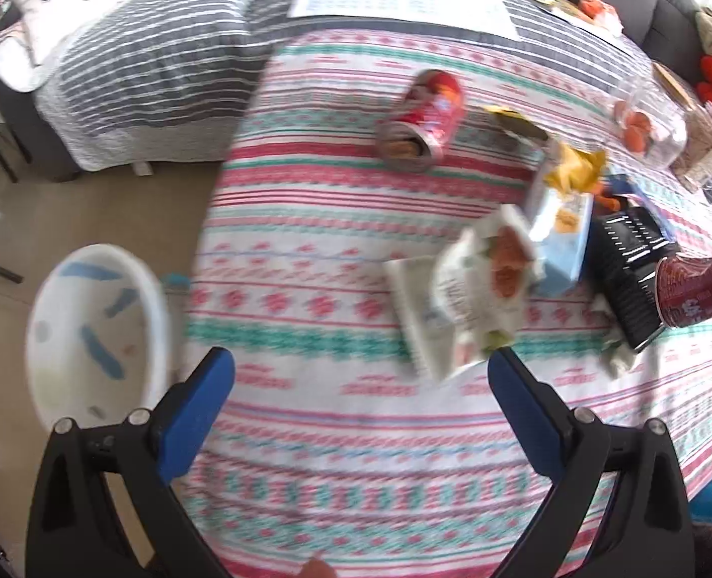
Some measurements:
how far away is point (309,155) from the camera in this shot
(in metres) 0.223
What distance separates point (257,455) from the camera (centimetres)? 15.5
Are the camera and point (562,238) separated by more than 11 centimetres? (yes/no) Yes
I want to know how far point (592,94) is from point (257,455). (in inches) 22.5
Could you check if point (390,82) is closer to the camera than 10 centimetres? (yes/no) No
